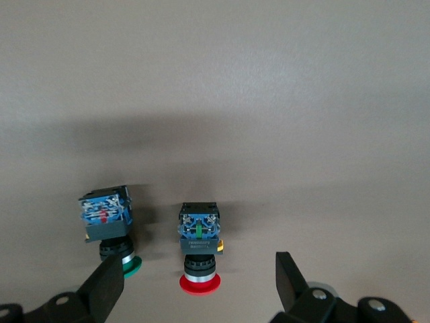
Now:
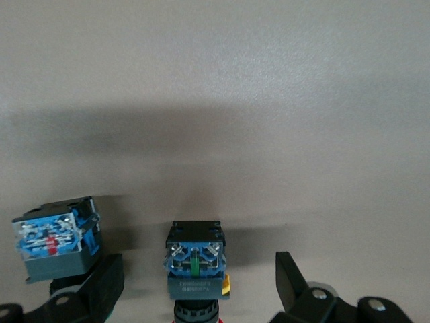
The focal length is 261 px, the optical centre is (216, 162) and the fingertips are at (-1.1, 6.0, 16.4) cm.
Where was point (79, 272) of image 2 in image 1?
[121, 234]
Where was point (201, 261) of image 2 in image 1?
[203, 227]
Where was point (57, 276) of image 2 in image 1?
[106, 238]
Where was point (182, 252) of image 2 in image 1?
[190, 221]
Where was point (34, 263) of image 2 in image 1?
[91, 228]
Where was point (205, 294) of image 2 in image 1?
[206, 250]
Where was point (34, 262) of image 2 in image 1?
[91, 227]
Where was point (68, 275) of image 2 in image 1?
[113, 237]
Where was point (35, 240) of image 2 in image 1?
[92, 212]
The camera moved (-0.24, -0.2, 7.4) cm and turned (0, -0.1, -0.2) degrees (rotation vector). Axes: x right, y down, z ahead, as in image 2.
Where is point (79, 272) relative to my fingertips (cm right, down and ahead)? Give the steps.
Match in image 1: (121, 234)
Lens distortion: small
With the camera's turn undone = (121, 234) rotated by (0, 0.1, 0.2) degrees = (121, 234)
Disparity in x = 121 - 79 = 42 px
Pixels from centre = 121 - 216 = -95 px
Depth = (focal length * move right - pixels from centre * move ahead) / disparity = (261 * (-0.24) - (-95) * 7.4) / 42 = (-62.64 - (-703)) / 42 = 640.36 / 42 = 15.2 cm
Right of the camera ~ -8.1 cm
Down from the camera ~ 6.5 cm
From the fingertips = (right, down, depth) - fingertips = (-8.1, 6.5, 15.2) - (-1.1, 6.0, 16.4) = (-7.0, 0.5, -1.2) cm
Between the fingers? no
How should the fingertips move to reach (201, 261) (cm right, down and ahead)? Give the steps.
Match in image 1: (203, 227)
Lens distortion: small
With the camera's turn undone = (203, 227) rotated by (0, 0.1, 0.2) degrees = (203, 227)
Disparity in y = 227 - 261 = -34 px
Pixels from centre = 227 - 162 = 65 px
Depth = (focal length * move down - pixels from centre * move ahead) / disparity = (261 * (-0.2) - 65 * 7.4) / (-34) = (-52.2 - 481) / (-34) = -533.2 / (-34) = 15.7 cm
Right of the camera = (x - centre x) * depth / focal length = (201 - 216) * 15.7 / 261 = -0.9 cm
Down from the camera = (y - centre y) * depth / focal length = (261 - 162) * 15.7 / 261 = 6.0 cm
From the fingertips = (right, down, depth) - fingertips = (-0.9, 6.0, 15.7) - (-1.1, 6.0, 16.4) = (0.2, 0.0, -0.7) cm
Between the fingers? yes
